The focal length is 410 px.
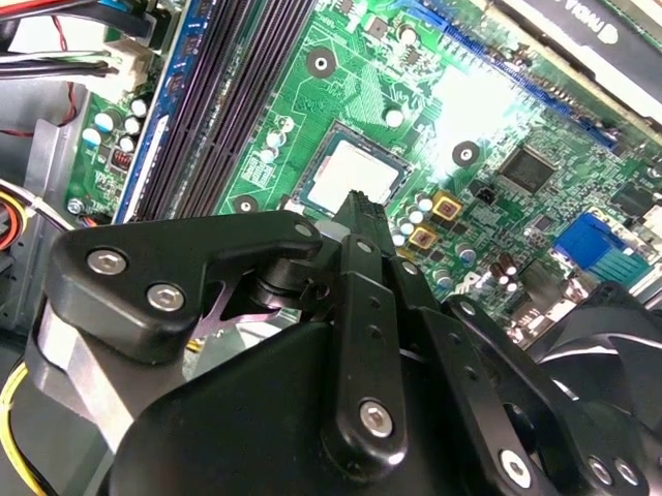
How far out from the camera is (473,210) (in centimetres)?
19.9

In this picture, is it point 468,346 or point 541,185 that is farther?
point 541,185

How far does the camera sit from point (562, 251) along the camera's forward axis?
20.3 centimetres

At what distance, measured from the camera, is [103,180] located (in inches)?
7.75

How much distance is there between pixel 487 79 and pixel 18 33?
0.20m

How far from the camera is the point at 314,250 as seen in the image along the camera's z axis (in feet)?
0.37

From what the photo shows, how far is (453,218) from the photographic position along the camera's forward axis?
0.663ft

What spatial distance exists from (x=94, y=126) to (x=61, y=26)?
3.9cm

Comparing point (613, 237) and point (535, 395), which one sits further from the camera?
point (613, 237)

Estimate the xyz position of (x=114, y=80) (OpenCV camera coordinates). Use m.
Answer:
(-0.081, -0.062, 0.151)

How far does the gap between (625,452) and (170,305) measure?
0.337 feet

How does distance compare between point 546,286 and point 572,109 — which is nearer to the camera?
point 572,109

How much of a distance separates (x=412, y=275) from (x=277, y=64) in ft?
0.34

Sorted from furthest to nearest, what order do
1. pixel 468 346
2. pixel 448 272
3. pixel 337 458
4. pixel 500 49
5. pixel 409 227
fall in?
pixel 448 272 > pixel 409 227 > pixel 500 49 > pixel 468 346 > pixel 337 458

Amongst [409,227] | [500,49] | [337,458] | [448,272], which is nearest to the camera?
[337,458]

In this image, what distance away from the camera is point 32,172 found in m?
0.20

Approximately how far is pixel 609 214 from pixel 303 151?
15.1 centimetres

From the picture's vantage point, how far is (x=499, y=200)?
7.74 inches

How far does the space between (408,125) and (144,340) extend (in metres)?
0.15

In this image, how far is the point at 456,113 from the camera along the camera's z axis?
6.95 inches

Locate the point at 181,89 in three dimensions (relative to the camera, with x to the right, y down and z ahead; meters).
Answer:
(-0.060, -0.064, 0.165)

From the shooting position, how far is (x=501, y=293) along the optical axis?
8.83 inches

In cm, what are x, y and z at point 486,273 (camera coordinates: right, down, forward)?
(8.4, 1.5, 21.8)
